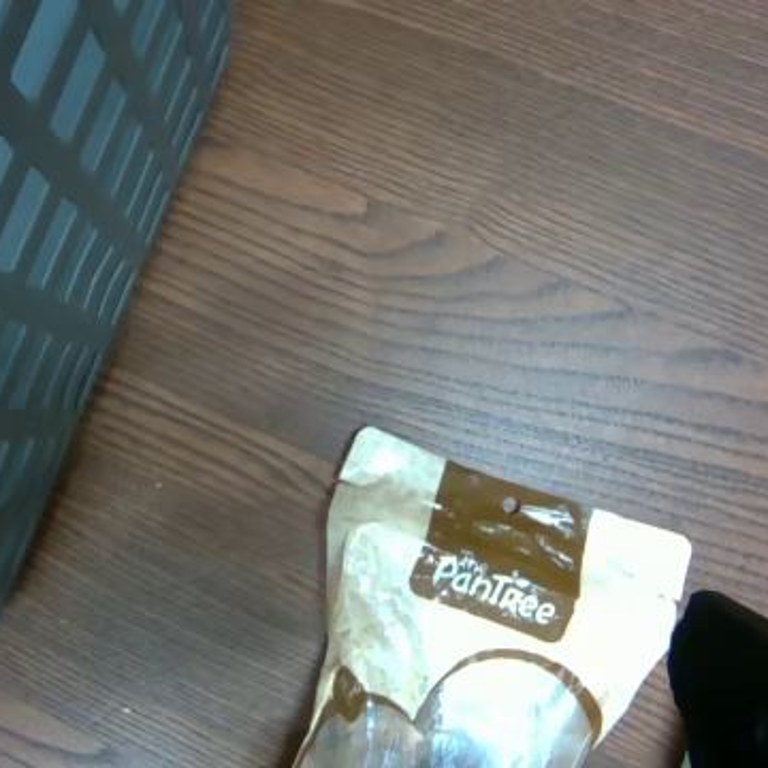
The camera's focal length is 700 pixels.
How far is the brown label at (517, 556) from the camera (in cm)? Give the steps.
Real size ≈ 6.9 cm
Edge pixels: (430, 529), (580, 577)
Apparent size = √((580 - 430)² + (577 - 529)²) = 157 px
Distance from the camera = focal length · real size / apparent size = 700 · 6.9 / 157 = 30.8 cm
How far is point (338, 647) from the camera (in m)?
0.29
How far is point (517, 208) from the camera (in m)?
0.33
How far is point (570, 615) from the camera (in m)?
0.30
